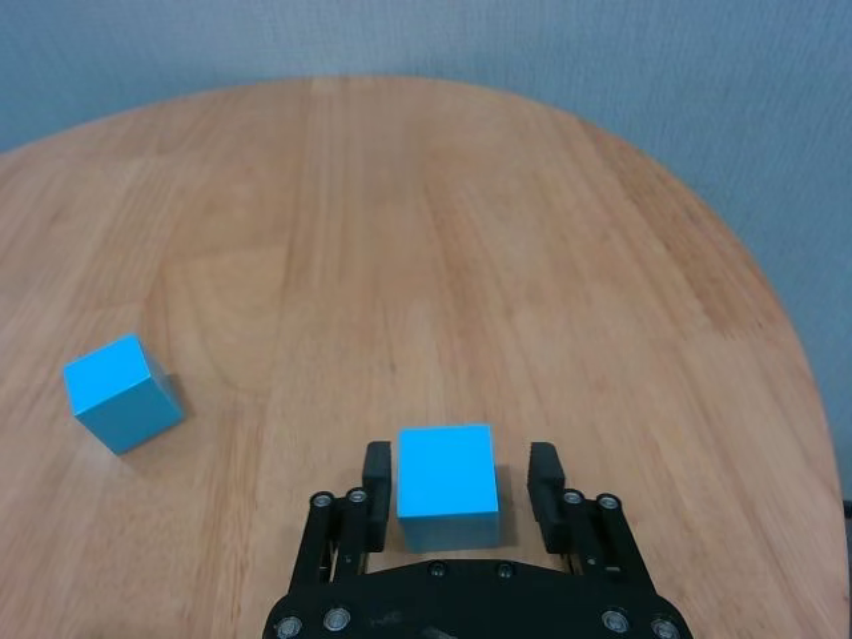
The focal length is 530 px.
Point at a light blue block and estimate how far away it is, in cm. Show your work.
Position in the image: (123, 398)
Edge pixels: (97, 350), (143, 441)
Apparent size = √((143 − 97)² + (441 − 350)²) = 102 px
Actual size ≈ 4.2 cm
Distance from the camera = focal length × actual size / apparent size = 530 × 4.2 / 102 = 21.8 cm
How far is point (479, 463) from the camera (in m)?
0.164
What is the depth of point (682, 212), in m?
0.282
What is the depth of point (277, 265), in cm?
29.0
